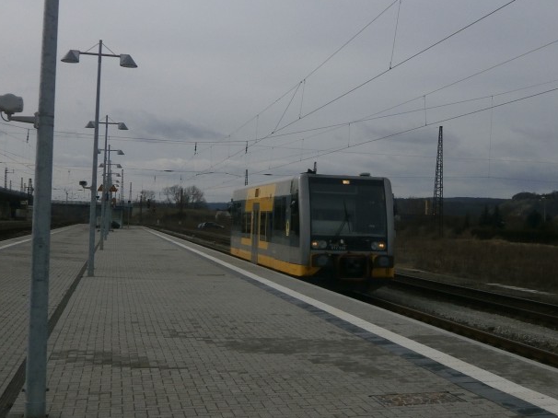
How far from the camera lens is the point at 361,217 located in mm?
19745

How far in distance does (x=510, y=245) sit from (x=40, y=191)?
4191 cm

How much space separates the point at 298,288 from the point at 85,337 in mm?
8377

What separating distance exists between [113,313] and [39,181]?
23.6 ft

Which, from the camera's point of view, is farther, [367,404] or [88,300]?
[88,300]

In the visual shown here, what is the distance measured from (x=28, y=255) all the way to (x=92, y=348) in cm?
2126

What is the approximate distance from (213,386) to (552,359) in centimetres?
529

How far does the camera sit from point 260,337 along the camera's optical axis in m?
11.3

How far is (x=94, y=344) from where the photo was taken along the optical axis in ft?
33.8

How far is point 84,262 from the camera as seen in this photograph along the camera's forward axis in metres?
28.4

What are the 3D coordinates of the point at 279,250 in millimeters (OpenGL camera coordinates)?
(28, -1171, -22855)

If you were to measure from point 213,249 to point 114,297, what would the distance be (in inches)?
1098

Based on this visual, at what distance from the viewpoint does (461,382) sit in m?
8.31

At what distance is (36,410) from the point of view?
6.67 metres

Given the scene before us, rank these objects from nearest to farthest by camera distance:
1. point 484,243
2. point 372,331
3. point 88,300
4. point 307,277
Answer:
point 372,331, point 88,300, point 307,277, point 484,243

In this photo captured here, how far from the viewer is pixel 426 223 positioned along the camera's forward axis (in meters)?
58.8

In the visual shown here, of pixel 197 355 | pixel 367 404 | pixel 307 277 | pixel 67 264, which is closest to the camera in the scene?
pixel 367 404

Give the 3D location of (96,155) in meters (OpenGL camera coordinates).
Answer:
(-6.16, 1.81, -28.65)

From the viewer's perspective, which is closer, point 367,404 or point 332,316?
point 367,404

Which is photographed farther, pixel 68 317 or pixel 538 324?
pixel 538 324

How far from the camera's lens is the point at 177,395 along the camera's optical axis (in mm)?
7570

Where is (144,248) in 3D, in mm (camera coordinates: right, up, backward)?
(-6481, -1921, -40526)

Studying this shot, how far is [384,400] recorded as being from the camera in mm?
7488
